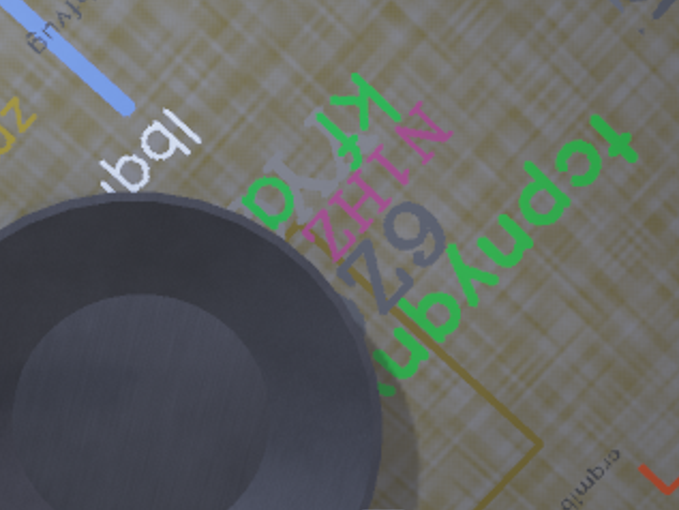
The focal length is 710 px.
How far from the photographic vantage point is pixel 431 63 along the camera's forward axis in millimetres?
260

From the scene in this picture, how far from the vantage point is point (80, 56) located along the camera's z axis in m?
0.23

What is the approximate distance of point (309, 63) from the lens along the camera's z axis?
0.25 m

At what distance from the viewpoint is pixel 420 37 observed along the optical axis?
0.847ft

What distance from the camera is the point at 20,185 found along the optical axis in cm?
23.3

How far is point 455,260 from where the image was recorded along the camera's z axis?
268 millimetres
